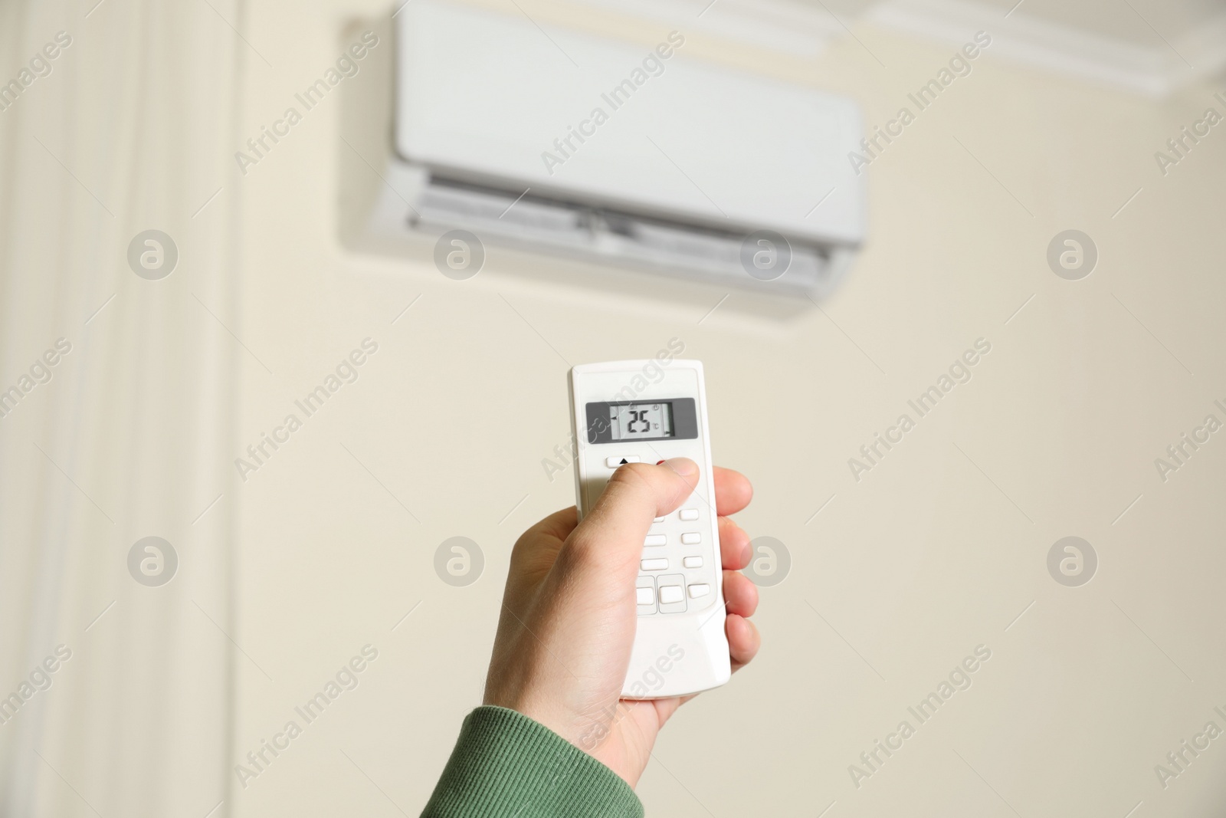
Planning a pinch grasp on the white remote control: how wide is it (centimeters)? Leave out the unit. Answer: 6.1
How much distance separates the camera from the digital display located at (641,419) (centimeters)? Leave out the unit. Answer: 58.4
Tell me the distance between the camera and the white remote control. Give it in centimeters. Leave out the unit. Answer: 57.0
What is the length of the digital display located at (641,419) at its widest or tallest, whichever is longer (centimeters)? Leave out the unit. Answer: 5.1
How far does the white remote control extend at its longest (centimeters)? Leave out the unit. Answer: 15.0
